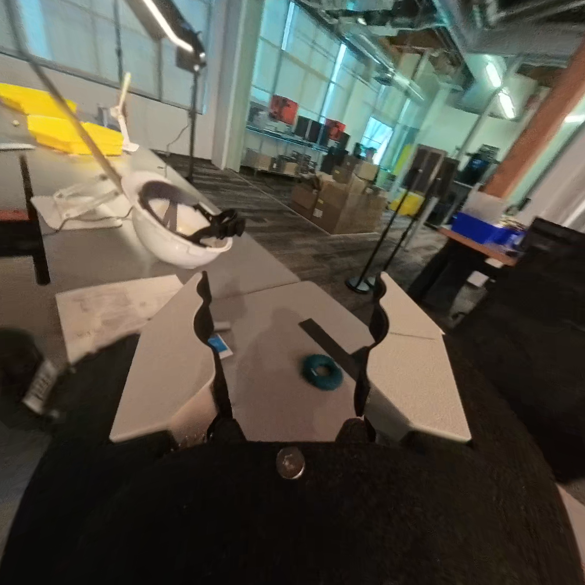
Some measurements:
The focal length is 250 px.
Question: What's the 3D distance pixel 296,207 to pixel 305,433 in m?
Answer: Around 3.79 metres.

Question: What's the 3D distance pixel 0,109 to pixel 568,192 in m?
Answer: Around 5.17 metres.

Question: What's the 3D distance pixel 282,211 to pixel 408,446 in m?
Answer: Around 3.85 metres.

